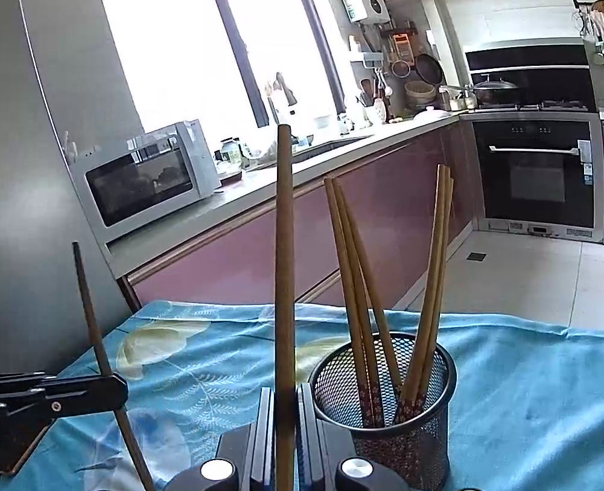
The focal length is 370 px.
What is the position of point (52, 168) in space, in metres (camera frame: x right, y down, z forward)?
(-0.451, -0.161, 0.562)

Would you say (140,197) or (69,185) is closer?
(69,185)

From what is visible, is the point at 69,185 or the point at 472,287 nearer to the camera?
the point at 69,185

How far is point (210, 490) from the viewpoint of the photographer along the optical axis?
2.55 inches

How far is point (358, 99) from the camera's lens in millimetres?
2312

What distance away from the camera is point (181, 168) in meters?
1.029

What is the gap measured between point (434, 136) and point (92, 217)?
1.721 meters

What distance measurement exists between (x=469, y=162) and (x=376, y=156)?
3.624ft

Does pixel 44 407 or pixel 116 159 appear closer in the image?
pixel 44 407

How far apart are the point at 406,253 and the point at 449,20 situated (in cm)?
200.0

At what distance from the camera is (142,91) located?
1.433 metres

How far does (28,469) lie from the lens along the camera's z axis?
297mm

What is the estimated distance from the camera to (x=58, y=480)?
0.278 meters

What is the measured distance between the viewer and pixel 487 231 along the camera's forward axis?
2.309 m

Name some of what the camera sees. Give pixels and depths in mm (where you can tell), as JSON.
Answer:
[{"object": "oven", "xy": [539, 174], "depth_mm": 1910}, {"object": "black mesh holder", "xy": [384, 410]}]

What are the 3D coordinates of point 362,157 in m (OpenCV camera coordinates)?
(0.234, -0.341, 1.393)

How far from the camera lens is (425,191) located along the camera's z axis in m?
1.823

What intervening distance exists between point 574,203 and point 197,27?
231.8 cm
